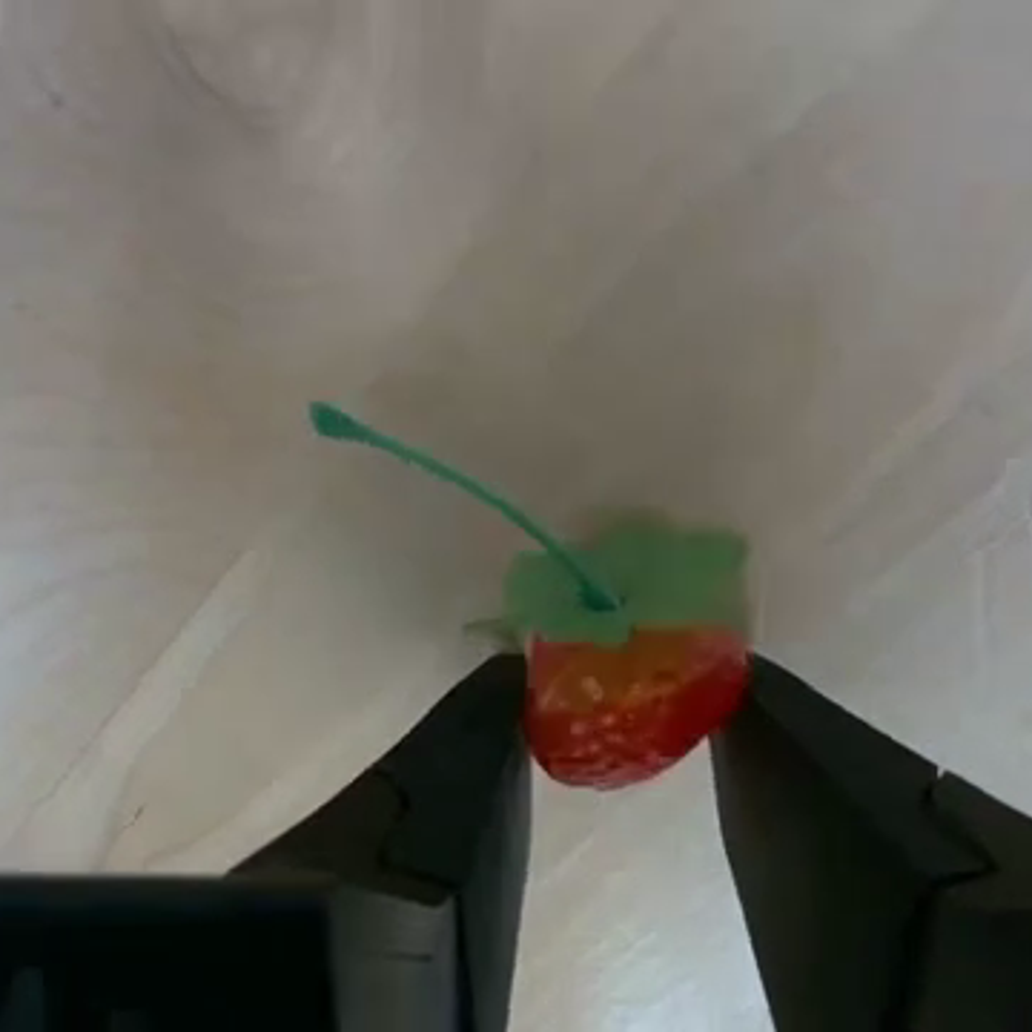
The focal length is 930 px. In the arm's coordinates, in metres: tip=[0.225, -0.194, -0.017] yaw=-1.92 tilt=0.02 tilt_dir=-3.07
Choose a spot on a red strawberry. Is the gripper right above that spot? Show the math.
Red strawberry: at (626, 700)
Going straight down, the gripper lands at: (595, 689)
Error right in the image ≈ 0.002 m
Error up in the image ≈ 0.004 m
Image right, in the arm's axes = (cos(yaw), sin(yaw)) = (cos(-1.92), sin(-1.92)) = (-0.342, -0.940)
Image up, in the arm's axes = (-sin(yaw), cos(yaw)) = (0.940, -0.342)
Move = error right × image right + error up × image up = 0.002 × (-0.342, -0.940) + 0.004 × (0.940, -0.342) = (0.003, -0.003) m
New position = tip + move = (0.225, -0.194) + (0.003, -0.003) = (0.228, -0.197) m
Length of the move = √(0.003² + (-0.003)²) = 0.004 m
Lined up (within 0.02 m)? 0.004 < 0.02, so yes
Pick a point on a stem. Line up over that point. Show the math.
Stem: at (600, 603)
Going straight down, the gripper lands at: (595, 689)
Error right in the image ≈ 0.001 m
Error up in the image ≈ 0.010 m
Image right, in the arm's axes = (cos(yaw), sin(yaw)) = (cos(-1.92), sin(-1.92)) = (-0.342, -0.940)
Image up, in the arm's axes = (-sin(yaw), cos(yaw)) = (0.940, -0.342)
Move = error right × image right + error up × image up = 0.001 × (-0.342, -0.940) + 0.010 × (0.940, -0.342) = (0.009, -0.004) m
New position = tip + move = (0.225, -0.194) + (0.009, -0.004) = (0.234, -0.198) m
Length of the move = √(0.009² + (-0.004)²) = 0.010 m
Lined up already (within 0.02 m)? 0.010 < 0.02, so yes
